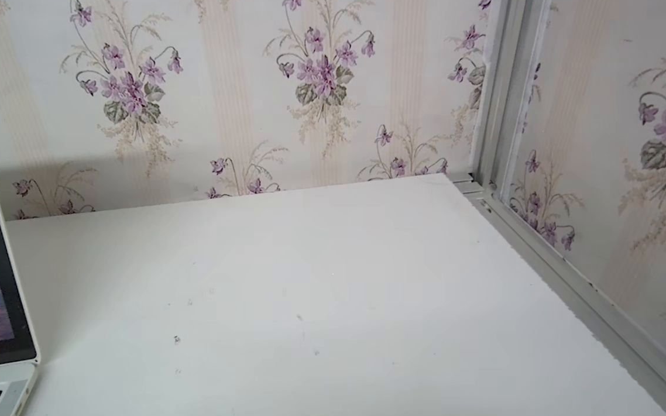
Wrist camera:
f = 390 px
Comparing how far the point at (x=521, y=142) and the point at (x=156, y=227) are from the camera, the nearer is the point at (x=156, y=227).
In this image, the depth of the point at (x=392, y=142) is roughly 51.5 cm.
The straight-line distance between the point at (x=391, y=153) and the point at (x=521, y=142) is 15.4 cm.
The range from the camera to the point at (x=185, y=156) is 47.2 cm.
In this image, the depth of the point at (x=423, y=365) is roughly 26.0 cm.
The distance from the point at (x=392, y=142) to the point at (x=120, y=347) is 37.5 cm.
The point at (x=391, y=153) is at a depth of 52.0 cm.
